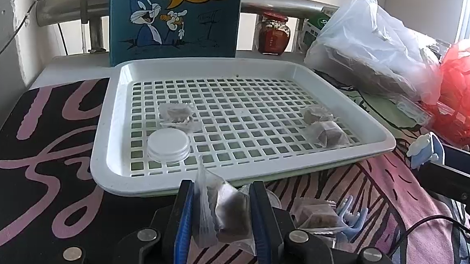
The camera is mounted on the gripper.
Does reaching the red-lidded jar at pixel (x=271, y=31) with the camera take a longer move than reaching the lid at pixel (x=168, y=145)? Answer: Yes.
If image x increased to the left instead, would the x of the lid minus the x of the red-lidded jar be negative or positive? Answer: Positive.
Suppose a leash fixed at the camera lets a toy go as far as the red-lidded jar at most. Could the toy get to the lid? Answer: Yes.
If the red-lidded jar and the lid traded places in a tray, with the lid moving to where the red-lidded jar is, which way in the image would the lid move, right or left? Answer: Right.
